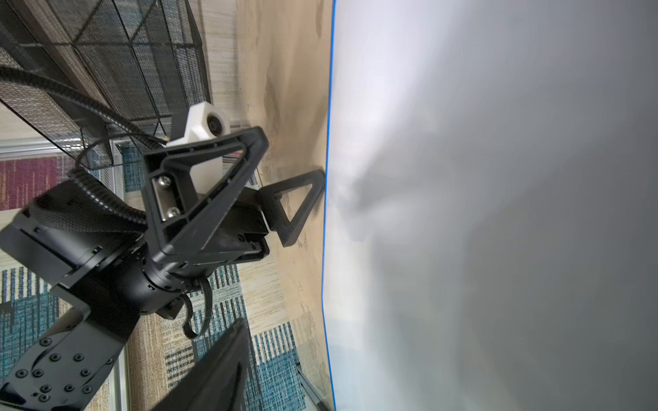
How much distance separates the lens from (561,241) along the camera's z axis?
0.075m

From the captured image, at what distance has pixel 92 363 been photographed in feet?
0.609

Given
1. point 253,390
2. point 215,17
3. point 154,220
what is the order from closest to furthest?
point 154,220, point 215,17, point 253,390

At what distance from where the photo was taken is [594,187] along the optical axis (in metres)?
0.066

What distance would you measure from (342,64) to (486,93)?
10.4 cm

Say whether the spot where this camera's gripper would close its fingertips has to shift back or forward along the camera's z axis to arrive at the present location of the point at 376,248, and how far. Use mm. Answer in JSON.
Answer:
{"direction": "forward", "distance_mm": 75}

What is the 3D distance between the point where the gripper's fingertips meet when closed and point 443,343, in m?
0.078

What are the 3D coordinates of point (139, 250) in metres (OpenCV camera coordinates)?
(-0.163, 0.038, 0.202)

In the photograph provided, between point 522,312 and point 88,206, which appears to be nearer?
point 522,312

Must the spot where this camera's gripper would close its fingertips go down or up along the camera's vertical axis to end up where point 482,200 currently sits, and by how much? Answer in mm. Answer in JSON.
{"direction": "up", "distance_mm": 52}

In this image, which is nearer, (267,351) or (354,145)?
(354,145)

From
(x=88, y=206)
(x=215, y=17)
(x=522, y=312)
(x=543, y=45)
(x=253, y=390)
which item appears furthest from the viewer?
(x=253, y=390)

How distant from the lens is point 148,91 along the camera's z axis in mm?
585

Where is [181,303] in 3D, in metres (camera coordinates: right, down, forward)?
(-0.141, 0.092, 0.226)

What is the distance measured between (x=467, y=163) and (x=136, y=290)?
26.5cm

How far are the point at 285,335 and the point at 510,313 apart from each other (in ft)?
2.296

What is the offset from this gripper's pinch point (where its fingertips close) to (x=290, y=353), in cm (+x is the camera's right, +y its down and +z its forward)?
(-10.2, 35.8, 57.8)

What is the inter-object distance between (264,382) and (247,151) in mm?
697

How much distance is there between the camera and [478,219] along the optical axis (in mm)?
98

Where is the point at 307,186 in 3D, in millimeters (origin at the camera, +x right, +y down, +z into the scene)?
(-20, -18, 259)

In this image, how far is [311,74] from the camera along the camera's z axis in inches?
8.30

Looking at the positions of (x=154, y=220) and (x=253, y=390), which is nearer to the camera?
(x=154, y=220)

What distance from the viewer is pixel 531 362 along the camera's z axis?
0.298 feet

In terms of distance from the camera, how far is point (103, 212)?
187 millimetres

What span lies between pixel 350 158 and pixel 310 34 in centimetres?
10.9

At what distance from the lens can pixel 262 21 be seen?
0.314 metres

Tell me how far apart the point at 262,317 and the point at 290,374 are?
169mm
